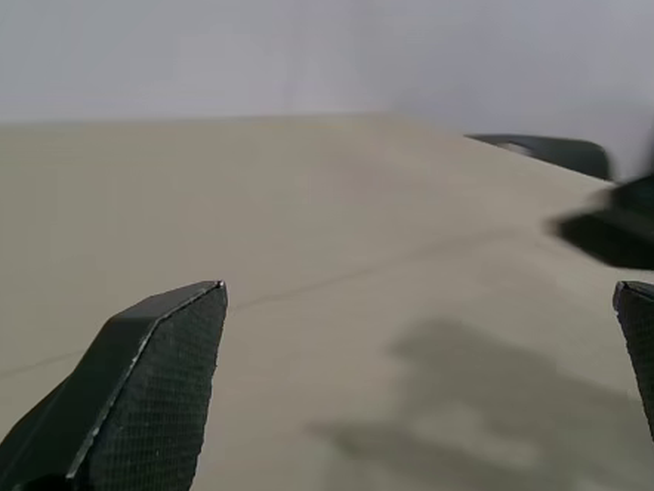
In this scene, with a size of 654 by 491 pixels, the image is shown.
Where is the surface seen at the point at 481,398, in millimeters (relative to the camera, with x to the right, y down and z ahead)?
(65, 64, 241)

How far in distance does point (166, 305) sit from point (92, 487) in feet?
0.099

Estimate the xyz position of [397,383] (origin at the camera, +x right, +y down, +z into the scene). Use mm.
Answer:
(30, 59, 245)

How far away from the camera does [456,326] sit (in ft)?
0.971

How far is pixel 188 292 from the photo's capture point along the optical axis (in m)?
0.093

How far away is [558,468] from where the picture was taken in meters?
0.205

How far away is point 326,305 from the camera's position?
30.3 centimetres

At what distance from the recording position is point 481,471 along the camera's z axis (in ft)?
0.660

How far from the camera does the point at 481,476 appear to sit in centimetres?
19.9

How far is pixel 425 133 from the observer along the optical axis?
2.569 feet

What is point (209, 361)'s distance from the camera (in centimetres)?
9.8

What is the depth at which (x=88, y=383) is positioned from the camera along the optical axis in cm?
6.8

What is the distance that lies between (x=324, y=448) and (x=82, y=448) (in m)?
0.156

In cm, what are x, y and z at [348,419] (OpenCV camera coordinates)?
(0.8, 6.6, 22.1)

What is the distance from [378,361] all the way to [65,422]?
205 millimetres
